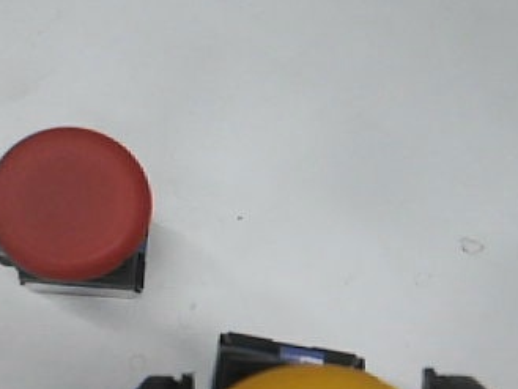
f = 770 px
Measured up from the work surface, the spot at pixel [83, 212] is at 7.4 cm.
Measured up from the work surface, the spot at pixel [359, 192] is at 0.0 cm.
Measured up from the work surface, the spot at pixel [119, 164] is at 7.4 cm.
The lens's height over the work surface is 26.1 cm.
